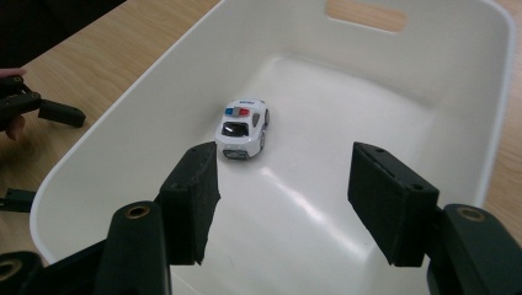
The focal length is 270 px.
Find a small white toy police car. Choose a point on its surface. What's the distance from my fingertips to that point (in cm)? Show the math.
Where the fingertips would meet: at (281, 162), depth ≈ 11.2 cm
Small white toy police car: at (240, 132), depth ≈ 22.7 cm
Forward = object depth - fingertip depth = 22.7 - 11.2 = 11.5 cm
Right of the fingertips ≈ -2.6 cm
Down from the fingertips ≈ -1.9 cm
Straight-line distance = √(forward² + right² + down²) = √(11.5² + (-2.6)² + (-1.9)²) = 11.9 cm
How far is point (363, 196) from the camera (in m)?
0.090
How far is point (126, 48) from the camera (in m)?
0.365
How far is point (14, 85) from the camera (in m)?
0.265
